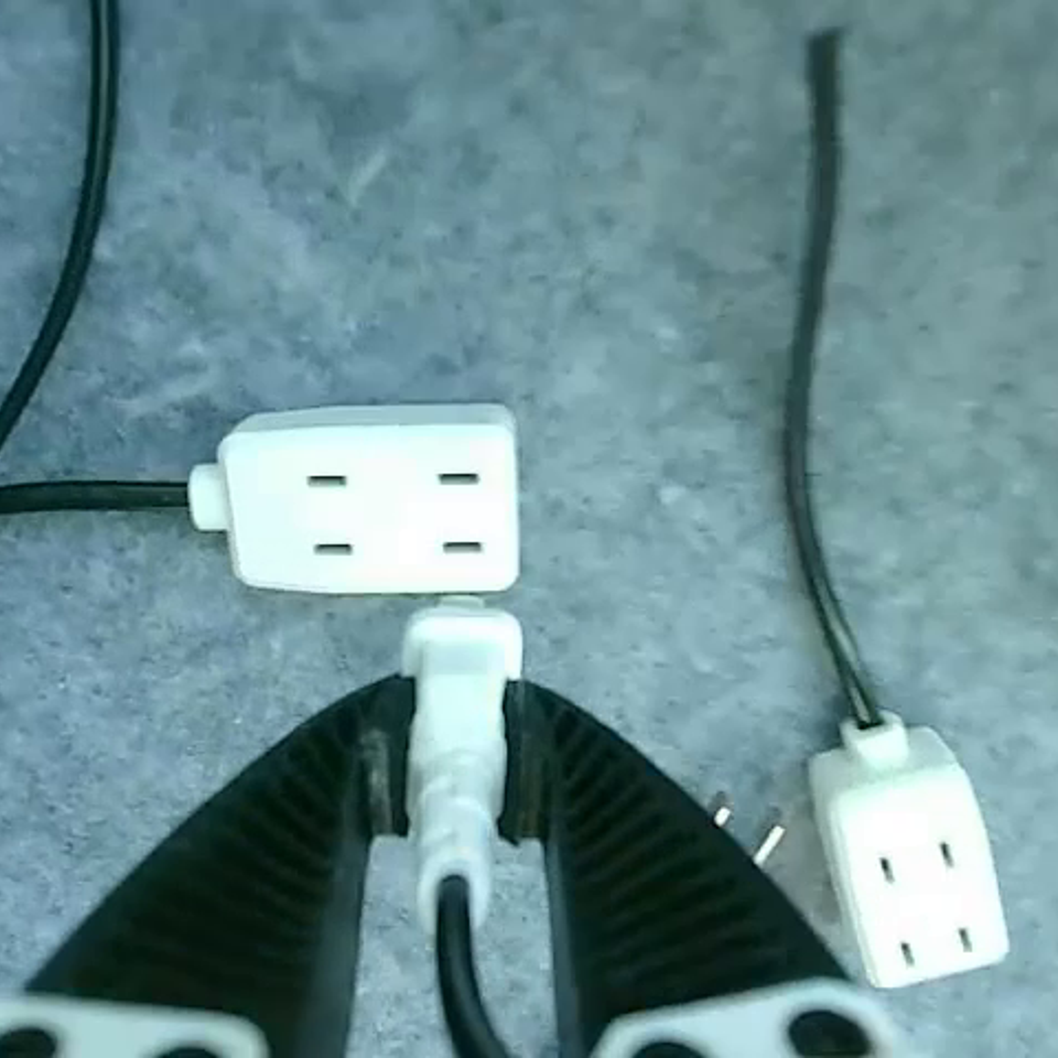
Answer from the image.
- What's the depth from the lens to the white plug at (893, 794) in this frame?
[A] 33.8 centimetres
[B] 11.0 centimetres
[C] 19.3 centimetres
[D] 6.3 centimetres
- C
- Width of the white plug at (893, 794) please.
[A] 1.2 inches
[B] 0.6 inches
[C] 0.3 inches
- A
